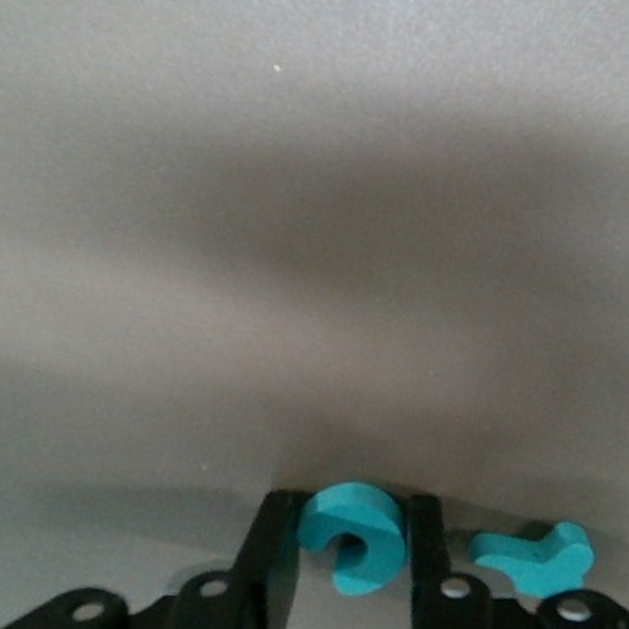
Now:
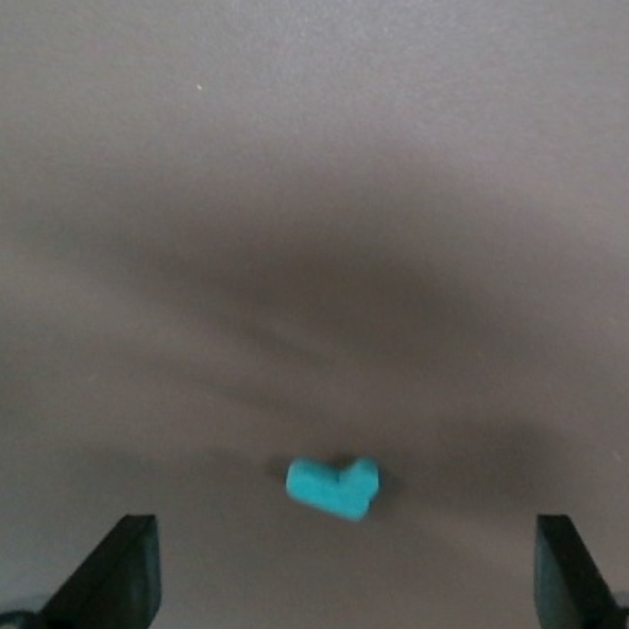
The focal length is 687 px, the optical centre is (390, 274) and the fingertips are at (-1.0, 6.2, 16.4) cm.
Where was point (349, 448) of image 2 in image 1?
[543, 515]
